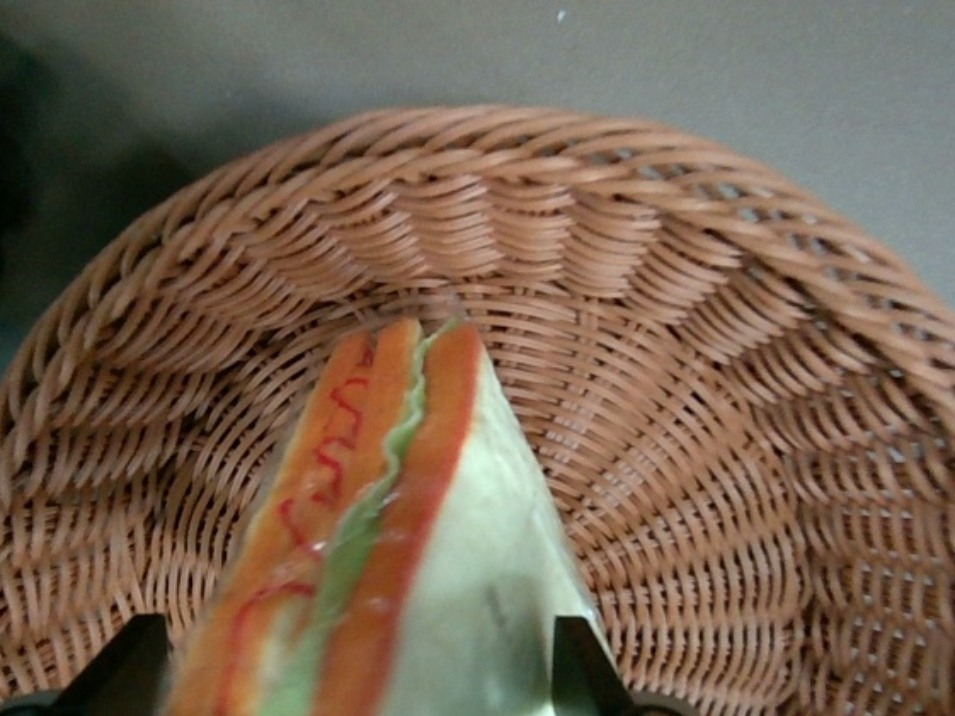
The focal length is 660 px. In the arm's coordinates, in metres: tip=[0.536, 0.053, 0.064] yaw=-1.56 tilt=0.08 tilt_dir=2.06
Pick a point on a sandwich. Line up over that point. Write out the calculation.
Sandwich: pixel (392, 545)
Spot straight below the gripper: (365, 628)
Offset right in the picture ≈ 0.009 m
Offset up in the picture ≈ 0.030 m
Picture right, in the arm's axes = (cos(yaw), sin(yaw)) = (cos(-1.56), sin(-1.56)) = (0.011, -1.000)
Picture up, in the arm's axes = (-sin(yaw), cos(yaw)) = (1.000, 0.011)
Move = offset right × picture right + offset up × picture up = 0.009 × (0.011, -1.000) + 0.030 × (1.000, 0.011) = (0.030, -0.009) m
New position = tip + move = (0.536, 0.053) + (0.030, -0.009) = (0.566, 0.044) m
Distance to move = √(0.030² + (-0.009)²) = 0.031 m
Lined up already (within 0.02 m)? 0.031 ≥ 0.02, so no
